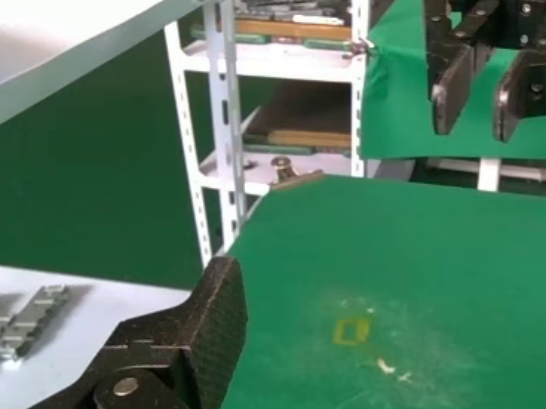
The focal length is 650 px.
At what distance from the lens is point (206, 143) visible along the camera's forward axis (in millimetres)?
2810

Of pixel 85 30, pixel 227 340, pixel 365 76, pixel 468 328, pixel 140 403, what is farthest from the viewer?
pixel 365 76

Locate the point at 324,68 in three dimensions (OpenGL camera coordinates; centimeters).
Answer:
(13.6, 34.4, -166.3)

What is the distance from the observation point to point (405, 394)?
520 mm

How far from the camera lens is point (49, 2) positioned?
0.516 metres

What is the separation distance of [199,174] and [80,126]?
147.1cm

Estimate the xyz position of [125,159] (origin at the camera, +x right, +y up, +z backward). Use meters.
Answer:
(-0.595, 0.186, -2.883)

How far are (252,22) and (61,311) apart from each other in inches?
46.31

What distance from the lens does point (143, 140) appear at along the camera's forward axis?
3.045 metres

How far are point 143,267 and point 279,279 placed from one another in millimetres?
1613

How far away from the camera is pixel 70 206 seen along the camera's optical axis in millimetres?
2577

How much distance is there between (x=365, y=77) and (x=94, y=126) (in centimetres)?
201.7

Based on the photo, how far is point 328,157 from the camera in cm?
195.0

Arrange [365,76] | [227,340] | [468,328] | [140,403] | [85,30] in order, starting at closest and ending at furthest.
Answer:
[140,403] < [227,340] < [85,30] < [468,328] < [365,76]

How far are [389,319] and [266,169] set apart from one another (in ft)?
4.413

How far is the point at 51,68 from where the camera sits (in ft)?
1.353

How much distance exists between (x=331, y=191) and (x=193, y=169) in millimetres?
1140

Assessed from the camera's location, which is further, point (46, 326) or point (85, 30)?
point (46, 326)

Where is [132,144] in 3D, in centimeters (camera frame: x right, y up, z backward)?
(-58.9, 25.9, -301.0)

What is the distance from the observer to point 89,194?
8.708 ft

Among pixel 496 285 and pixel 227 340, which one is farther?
pixel 496 285

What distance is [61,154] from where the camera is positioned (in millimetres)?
2945

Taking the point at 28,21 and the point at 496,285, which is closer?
the point at 28,21
